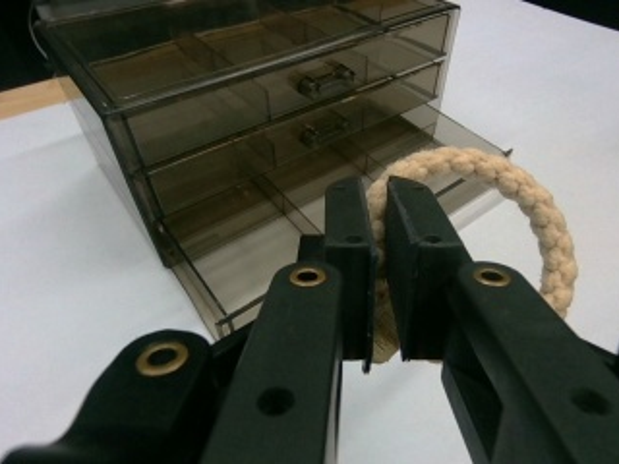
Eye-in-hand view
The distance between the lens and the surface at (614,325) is 21.8 cm.
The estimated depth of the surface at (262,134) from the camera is 24.2 cm.
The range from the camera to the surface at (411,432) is 18.8 cm.
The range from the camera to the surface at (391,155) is 32.4 cm.
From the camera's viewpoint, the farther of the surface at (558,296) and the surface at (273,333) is the surface at (558,296).
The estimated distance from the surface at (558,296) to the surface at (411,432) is 11.9 cm.
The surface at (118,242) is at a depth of 27.7 cm.
